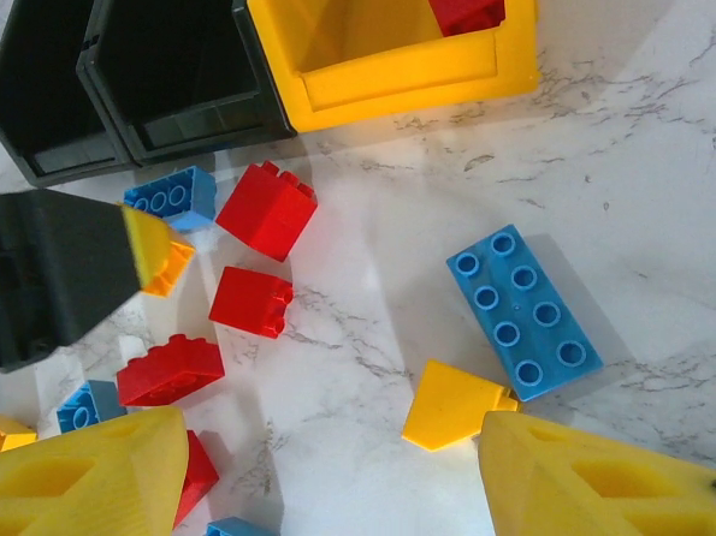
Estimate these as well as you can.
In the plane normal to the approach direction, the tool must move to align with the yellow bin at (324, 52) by 0.007m left and 0.063m up.
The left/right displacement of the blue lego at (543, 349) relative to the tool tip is 0.076m right.
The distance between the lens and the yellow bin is 0.265m.
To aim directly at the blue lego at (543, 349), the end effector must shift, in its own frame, down.
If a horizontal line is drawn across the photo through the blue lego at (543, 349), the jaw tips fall below it.
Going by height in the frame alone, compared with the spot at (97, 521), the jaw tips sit higher.
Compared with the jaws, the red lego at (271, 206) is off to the left.
